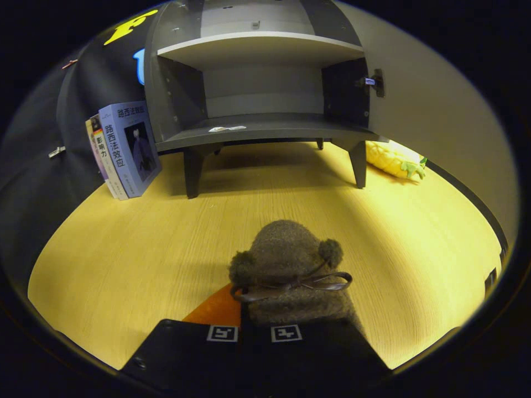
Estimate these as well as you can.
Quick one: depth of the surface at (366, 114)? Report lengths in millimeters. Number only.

243

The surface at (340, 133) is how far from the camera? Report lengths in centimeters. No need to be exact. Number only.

24

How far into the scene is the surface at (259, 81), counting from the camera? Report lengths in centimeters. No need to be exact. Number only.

42

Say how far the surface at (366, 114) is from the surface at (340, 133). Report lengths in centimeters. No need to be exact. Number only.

8

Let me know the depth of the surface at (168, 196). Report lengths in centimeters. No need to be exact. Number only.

34

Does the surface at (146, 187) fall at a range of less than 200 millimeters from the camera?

no

